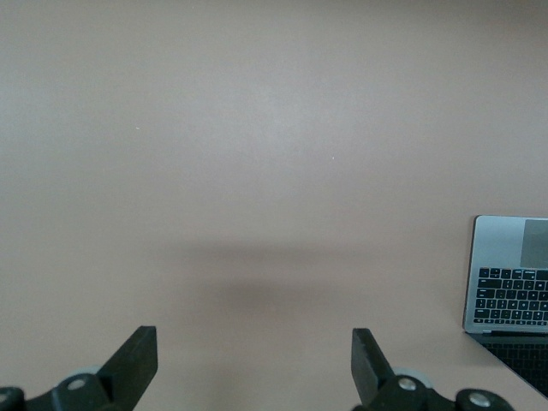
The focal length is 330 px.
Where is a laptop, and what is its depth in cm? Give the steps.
Location: (507, 293)
Edge pixels: (505, 217), (505, 363)
Span in pixels = 363 - 217 = 146 px
Actual span ≈ 26.1 cm
Distance from the camera = focal length · actual span / span in pixels = 330 · 26.1 / 146 = 59.0 cm
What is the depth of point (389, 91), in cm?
54.3
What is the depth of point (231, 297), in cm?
58.1
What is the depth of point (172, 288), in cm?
57.9
